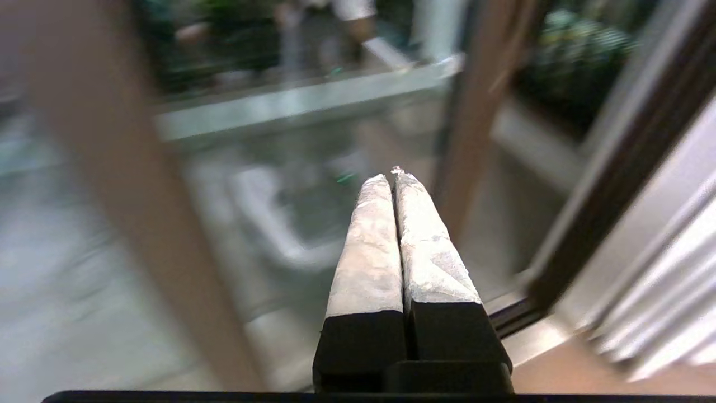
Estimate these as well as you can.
Can you tell if point (x=543, y=262) is more than 50 centimeters away from the camera?
A: Yes B: No
A
Which is the closer of the two, point (x=659, y=248) or point (x=668, y=123)?
A: point (x=668, y=123) B: point (x=659, y=248)
A
Checking: how far is point (x=602, y=185) from my camera right now?
A: 94.5 centimeters B: 51.5 centimeters C: 173.4 centimeters
A
Distance, point (x=695, y=258) to point (x=659, y=248)?
A: 7.4 centimeters B: 3.4 centimeters
A
How far from the camera would you say point (x=608, y=248) is?
A: 211.8 centimeters B: 105.1 centimeters
B
depth of point (x=712, y=270)
A: 90.7 centimeters B: 60.2 centimeters
A
